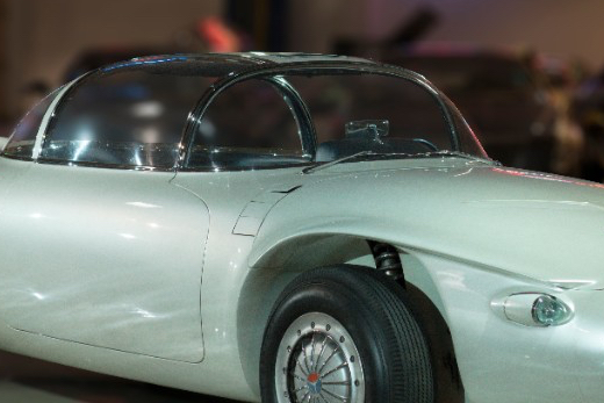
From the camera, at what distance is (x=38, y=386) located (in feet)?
23.3

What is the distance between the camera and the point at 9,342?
665 cm

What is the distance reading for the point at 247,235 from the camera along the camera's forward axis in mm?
5706

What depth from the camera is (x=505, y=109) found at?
44.7 ft

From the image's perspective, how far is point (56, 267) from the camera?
6353mm

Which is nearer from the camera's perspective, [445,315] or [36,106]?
[445,315]

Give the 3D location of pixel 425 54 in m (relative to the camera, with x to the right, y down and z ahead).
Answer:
(1.00, -1.19, 14.90)

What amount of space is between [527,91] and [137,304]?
8.70 meters

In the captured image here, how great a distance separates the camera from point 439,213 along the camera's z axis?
215 inches

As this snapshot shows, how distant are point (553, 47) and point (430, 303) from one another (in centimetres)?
2409

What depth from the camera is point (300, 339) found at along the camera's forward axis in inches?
215

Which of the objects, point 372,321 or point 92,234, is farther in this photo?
point 92,234

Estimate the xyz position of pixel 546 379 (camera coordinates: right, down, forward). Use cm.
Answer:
(68, 49, 516)

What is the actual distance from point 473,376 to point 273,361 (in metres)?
0.62

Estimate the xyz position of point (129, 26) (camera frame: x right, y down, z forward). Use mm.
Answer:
(-2867, -2914, 30603)

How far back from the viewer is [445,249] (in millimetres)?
5285

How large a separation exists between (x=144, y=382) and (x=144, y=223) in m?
1.14

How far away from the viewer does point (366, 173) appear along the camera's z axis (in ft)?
19.4

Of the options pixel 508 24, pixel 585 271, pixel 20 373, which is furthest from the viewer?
pixel 508 24

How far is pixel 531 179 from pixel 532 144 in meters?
7.04

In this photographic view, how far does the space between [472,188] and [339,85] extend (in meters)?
8.34

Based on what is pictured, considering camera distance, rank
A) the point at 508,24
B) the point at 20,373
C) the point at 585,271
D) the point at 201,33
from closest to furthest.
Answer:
the point at 585,271, the point at 20,373, the point at 201,33, the point at 508,24

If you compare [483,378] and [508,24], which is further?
[508,24]
